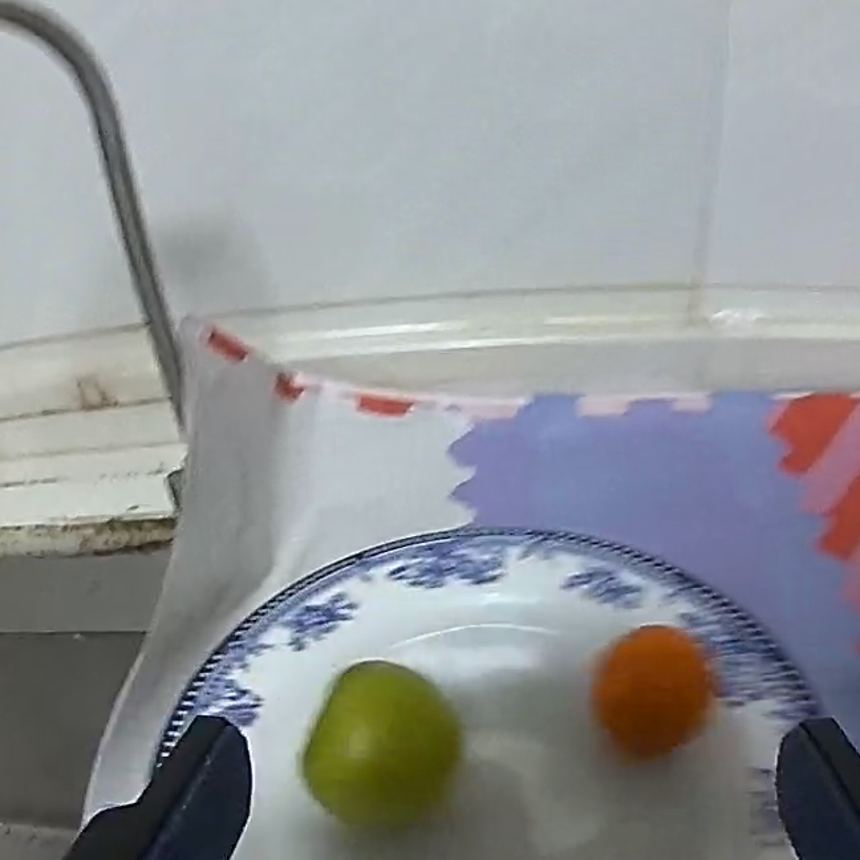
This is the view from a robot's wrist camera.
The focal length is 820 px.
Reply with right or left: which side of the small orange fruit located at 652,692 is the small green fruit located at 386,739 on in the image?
left
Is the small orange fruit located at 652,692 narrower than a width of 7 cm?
yes
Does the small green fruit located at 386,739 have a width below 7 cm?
yes
